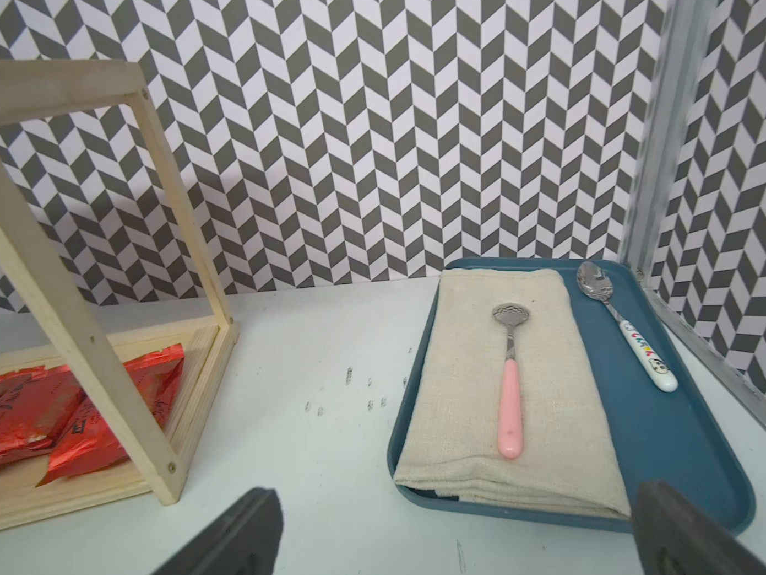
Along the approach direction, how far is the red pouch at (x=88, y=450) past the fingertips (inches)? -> 4.2
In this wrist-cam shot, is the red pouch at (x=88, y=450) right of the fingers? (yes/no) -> No.
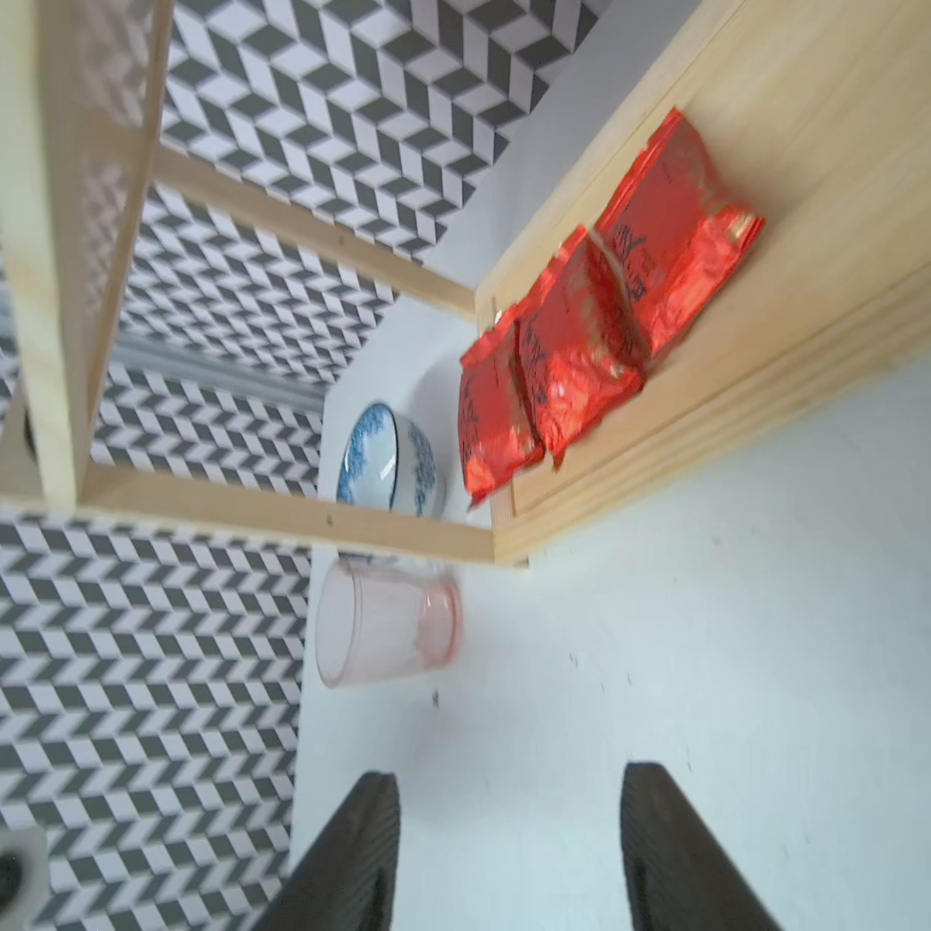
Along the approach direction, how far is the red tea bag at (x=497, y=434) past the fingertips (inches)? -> 7.0
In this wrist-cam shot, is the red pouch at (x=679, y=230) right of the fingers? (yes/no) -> Yes.
